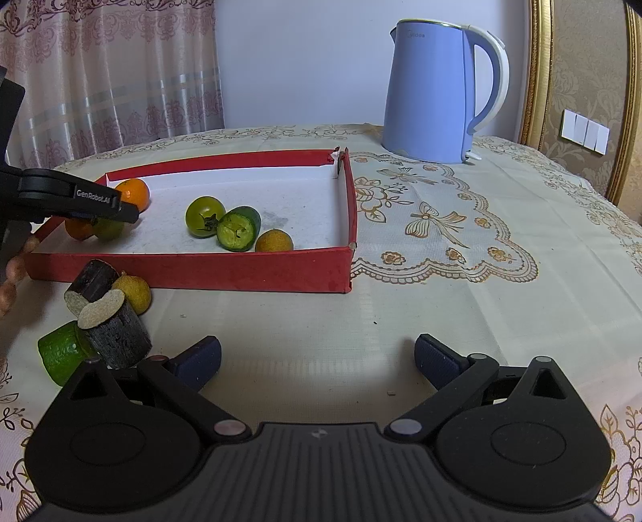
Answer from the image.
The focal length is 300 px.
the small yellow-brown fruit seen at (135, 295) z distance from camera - 16.1 cm
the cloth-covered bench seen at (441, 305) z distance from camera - 18.0 cm
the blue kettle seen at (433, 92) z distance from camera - 36.4 cm
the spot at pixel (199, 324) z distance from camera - 16.9 cm
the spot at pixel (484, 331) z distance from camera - 16.1 cm
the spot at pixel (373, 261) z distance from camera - 21.8 cm
